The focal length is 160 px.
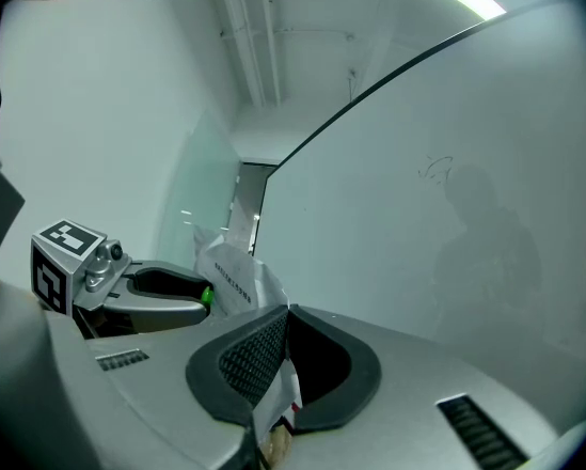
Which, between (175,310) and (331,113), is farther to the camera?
(331,113)

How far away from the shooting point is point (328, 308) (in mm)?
292

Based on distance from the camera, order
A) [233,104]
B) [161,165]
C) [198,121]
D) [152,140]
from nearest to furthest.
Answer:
[152,140]
[161,165]
[198,121]
[233,104]

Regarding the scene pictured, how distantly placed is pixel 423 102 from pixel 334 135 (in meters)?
0.232

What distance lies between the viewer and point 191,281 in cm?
16.9

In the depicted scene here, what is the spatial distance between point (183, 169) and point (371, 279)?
1395 millimetres

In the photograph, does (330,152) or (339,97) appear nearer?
(330,152)

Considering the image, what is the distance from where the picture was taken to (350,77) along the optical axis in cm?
156.0

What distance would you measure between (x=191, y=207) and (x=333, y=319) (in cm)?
144.1

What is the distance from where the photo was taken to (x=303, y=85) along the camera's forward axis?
5.858ft

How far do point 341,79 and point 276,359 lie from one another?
2774 millimetres

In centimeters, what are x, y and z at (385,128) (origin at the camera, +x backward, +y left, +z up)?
(-23.8, -17.3, 19.3)

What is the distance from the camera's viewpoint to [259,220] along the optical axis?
778 mm

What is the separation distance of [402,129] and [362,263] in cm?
23.6

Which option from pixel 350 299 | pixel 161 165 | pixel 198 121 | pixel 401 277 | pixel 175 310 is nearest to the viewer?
pixel 175 310

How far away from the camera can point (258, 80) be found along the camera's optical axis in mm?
1578

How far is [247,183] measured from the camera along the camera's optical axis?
2.166 metres

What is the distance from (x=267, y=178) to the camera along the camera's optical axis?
812 millimetres

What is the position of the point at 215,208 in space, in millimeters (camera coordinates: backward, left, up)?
(-1519, 787, 257)

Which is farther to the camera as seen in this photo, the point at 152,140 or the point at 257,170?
the point at 257,170

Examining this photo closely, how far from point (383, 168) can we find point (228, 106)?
2326 millimetres

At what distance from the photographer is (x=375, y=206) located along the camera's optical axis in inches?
9.67

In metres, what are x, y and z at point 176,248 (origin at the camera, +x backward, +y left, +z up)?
(-1.088, 0.894, -0.115)
